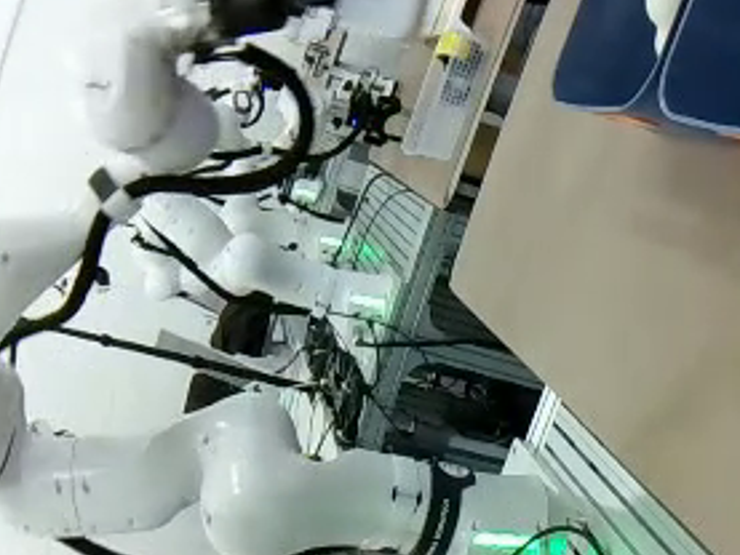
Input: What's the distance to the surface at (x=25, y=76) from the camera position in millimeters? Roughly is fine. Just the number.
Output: 4014
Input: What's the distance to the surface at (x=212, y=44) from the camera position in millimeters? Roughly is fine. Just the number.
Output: 881
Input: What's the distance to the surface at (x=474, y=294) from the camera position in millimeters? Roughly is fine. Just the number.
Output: 1115
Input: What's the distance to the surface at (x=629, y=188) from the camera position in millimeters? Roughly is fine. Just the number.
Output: 798
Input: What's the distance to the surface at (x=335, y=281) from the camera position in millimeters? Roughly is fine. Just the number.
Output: 2161
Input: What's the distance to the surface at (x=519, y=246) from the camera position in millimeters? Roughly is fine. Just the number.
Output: 1014
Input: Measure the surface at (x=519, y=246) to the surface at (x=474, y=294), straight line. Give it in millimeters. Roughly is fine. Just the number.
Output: 119
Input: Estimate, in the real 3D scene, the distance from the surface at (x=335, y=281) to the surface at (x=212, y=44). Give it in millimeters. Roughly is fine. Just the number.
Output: 1301
